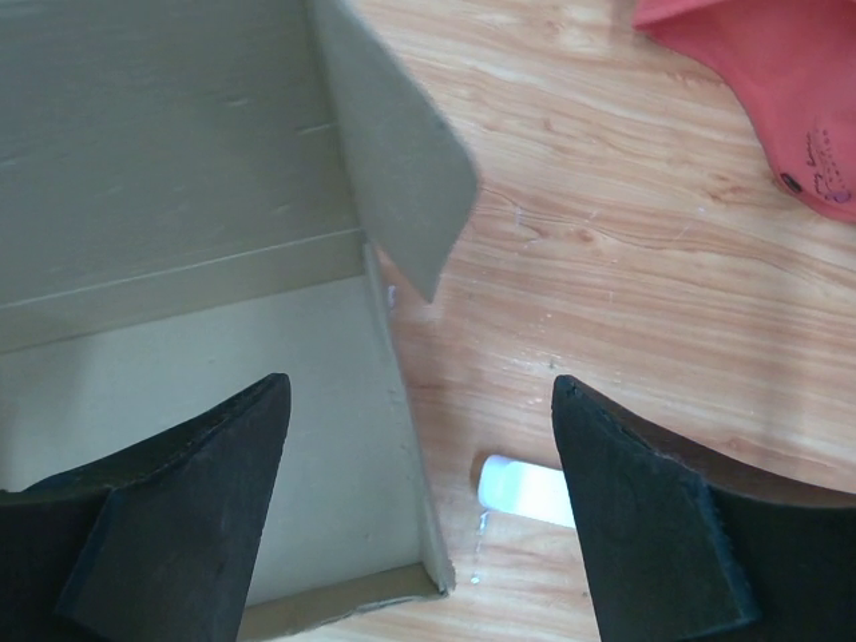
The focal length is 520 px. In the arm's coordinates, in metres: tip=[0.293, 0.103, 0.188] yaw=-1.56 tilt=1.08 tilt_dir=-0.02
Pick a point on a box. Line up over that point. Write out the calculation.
Box: at (211, 159)
Where the gripper would land: (400, 410)
Gap right in the image ≈ -0.062 m
Gap up in the image ≈ 0.073 m
Image right, in the arm's axes = (cos(yaw), sin(yaw)) = (cos(-1.56), sin(-1.56)) = (0.011, -1.000)
Image up, in the arm's axes = (-sin(yaw), cos(yaw)) = (1.000, 0.011)
Move = gap right × image right + gap up × image up = -0.062 × (0.011, -1.000) + 0.073 × (1.000, 0.011) = (0.072, 0.063) m
Target = tip + move = (0.293, 0.103) + (0.072, 0.063) = (0.365, 0.166) m
Length of the move = √(0.072² + 0.063²) = 0.096 m
Lined up before moving (within 0.02 m)? 0.096 ≥ 0.02, so no
